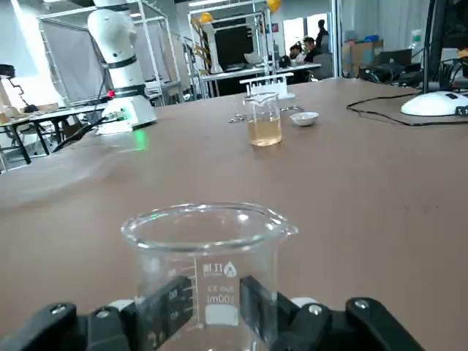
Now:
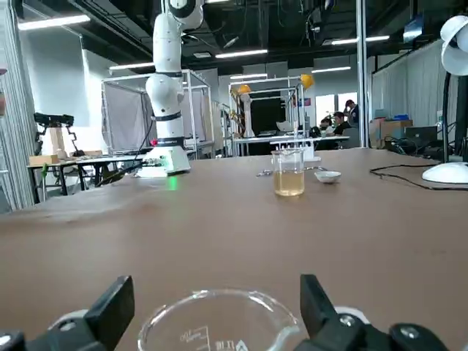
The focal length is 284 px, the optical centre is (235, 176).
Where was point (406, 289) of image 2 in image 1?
[404, 261]
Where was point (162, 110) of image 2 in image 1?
[114, 55]
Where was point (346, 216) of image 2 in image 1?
[330, 168]
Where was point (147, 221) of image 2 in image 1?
[114, 195]
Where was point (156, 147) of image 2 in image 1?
[115, 98]
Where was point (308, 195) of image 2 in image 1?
[286, 142]
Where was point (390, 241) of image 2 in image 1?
[380, 197]
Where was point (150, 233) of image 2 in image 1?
[118, 211]
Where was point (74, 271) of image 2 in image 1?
[33, 275]
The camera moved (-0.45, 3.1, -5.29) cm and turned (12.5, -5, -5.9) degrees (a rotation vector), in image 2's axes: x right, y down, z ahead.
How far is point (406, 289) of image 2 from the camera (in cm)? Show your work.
Match in image 1: (404, 261)
Lens distortion: small
Without the rotation = (404, 261) rotated by (-12.5, 5, 5.9) degrees = (446, 365)
Parallax in y = 365 - 289 = 76 px
Pixels from centre = 365 - 176 = 189 px
Depth = (focal length * move down - pixels from centre * move ahead) / parallax = (284 * 3.1 - 189 * (-5.29)) / 76 = (880.4 - (-999.81)) / 76 = 1880.21 / 76 = 24.7 cm
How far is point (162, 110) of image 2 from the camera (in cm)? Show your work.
Match in image 1: (114, 55)
Lens distortion: small
Without the rotation = (114, 55) rotated by (-12.5, 5, 5.9) degrees = (158, 116)
Parallax in y = 116 - 110 = 6 px, too small to triangulate
Depth ~ 113.1 cm
